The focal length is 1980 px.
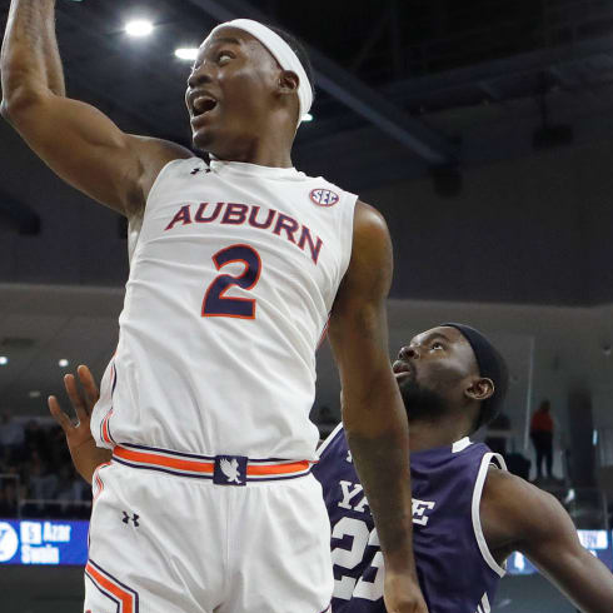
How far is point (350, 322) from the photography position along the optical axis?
4.35 metres

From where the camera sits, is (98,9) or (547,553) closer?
(547,553)

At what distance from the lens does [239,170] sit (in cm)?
422

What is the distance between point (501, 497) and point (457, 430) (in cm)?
34

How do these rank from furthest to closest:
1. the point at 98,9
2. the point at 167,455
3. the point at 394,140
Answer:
1. the point at 394,140
2. the point at 98,9
3. the point at 167,455

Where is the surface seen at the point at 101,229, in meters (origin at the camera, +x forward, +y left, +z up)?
(26.54, 2.75, 1.03)

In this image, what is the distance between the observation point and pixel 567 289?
27.4m

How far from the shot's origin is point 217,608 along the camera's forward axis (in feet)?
12.7

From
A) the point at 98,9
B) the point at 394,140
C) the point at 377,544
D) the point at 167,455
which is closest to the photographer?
the point at 167,455

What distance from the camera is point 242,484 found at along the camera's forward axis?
3906 mm

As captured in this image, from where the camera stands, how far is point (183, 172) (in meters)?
4.21

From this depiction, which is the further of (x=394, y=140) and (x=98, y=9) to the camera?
(x=394, y=140)

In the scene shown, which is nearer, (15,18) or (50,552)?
(15,18)

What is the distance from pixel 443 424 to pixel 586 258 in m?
22.9

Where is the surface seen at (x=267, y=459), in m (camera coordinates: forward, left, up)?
(3.96, 0.08, -0.31)

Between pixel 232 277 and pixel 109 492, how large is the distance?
0.52 metres

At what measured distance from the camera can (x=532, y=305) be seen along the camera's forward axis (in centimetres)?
2740

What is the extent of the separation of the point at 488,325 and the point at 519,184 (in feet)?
6.60

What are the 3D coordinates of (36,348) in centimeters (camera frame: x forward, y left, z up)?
(2840, 389, -60)

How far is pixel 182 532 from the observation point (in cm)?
383

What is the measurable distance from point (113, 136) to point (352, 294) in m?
0.63

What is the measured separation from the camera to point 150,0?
21688 millimetres

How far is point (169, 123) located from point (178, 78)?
1341 mm
